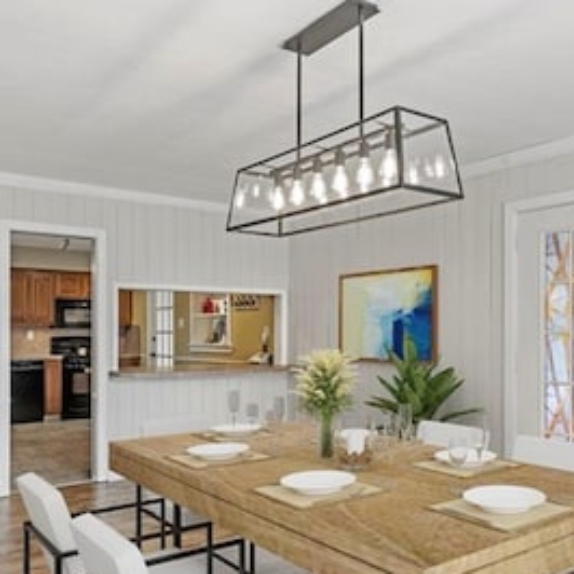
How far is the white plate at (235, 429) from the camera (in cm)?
322.5
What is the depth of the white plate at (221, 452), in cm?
265.8
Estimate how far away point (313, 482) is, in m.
2.13
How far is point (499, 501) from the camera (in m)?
1.92
